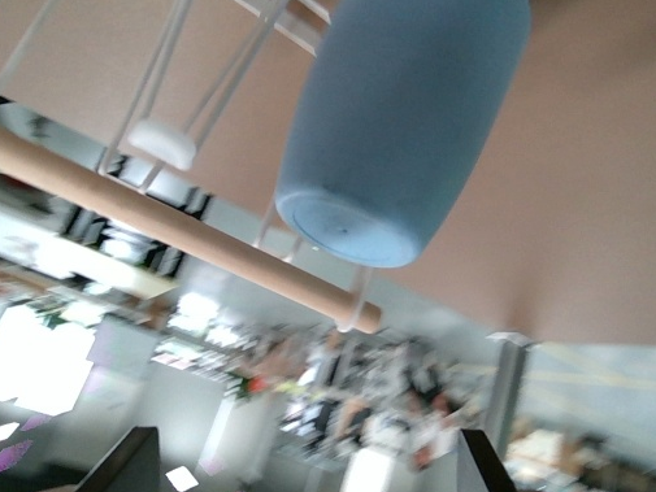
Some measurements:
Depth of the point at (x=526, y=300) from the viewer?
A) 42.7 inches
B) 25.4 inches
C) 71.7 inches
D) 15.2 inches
B)
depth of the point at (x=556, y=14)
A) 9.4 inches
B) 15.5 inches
A)
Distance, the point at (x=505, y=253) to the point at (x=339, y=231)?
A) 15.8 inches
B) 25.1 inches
A)
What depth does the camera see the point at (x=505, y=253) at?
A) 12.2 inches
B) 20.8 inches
B)
